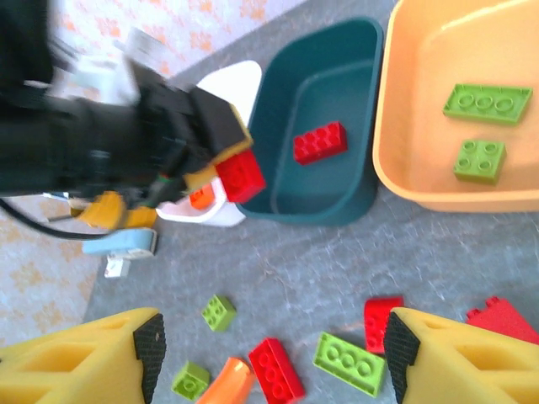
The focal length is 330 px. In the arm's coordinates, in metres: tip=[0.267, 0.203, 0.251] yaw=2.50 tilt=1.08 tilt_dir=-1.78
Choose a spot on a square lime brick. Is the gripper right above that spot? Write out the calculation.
Square lime brick: pixel (482, 157)
Where the gripper would land: (458, 350)
Gap right in the image ≈ 0.058 m
Gap up in the image ≈ 0.147 m
Image right, in the arm's axes = (cos(yaw), sin(yaw)) = (cos(2.50), sin(2.50)) = (-0.801, 0.598)
Image up, in the arm's axes = (-sin(yaw), cos(yaw)) = (-0.598, -0.801)
Move = gap right × image right + gap up × image up = 0.058 × (-0.801, 0.598) + 0.147 × (-0.598, -0.801) = (-0.134, -0.083) m
Target = tip + move = (0.267, 0.203) + (-0.134, -0.083) = (0.133, 0.120) m
Length of the move = √((-0.134)² + (-0.083)²) = 0.158 m
Lined up (within 0.02 m)? 0.158 ≥ 0.02, so no
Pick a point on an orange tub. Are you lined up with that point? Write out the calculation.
Orange tub: pixel (444, 44)
Where the gripper would land: (458, 350)
Gap right in the image ≈ 0.060 m (measured parallel to the ground, though from here the point appears left of the landing spot)
Gap up in the image ≈ 0.303 m
Image right, in the arm's axes = (cos(yaw), sin(yaw)) = (cos(2.50), sin(2.50)) = (-0.801, 0.598)
Image up, in the arm's axes = (-sin(yaw), cos(yaw)) = (-0.598, -0.801)
Move = gap right × image right + gap up × image up = 0.060 × (-0.801, 0.598) + 0.303 × (-0.598, -0.801) = (-0.229, -0.207) m
Target = tip + move = (0.267, 0.203) + (-0.229, -0.207) = (0.038, -0.004) m
Length of the move = √((-0.229)² + (-0.207)²) = 0.309 m
Lined up (within 0.02 m)? 0.309 ≥ 0.02, so no
